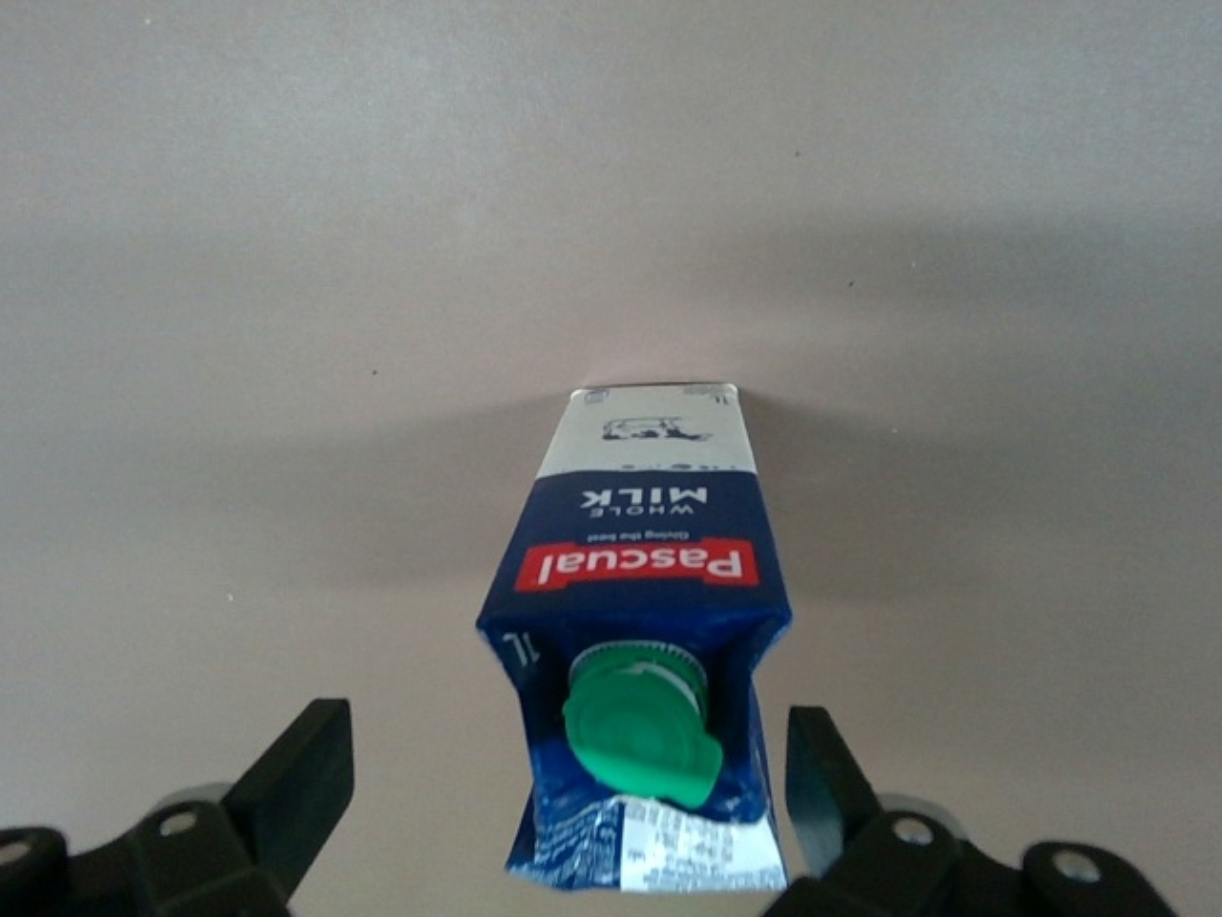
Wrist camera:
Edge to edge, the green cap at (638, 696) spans 0.030 m.
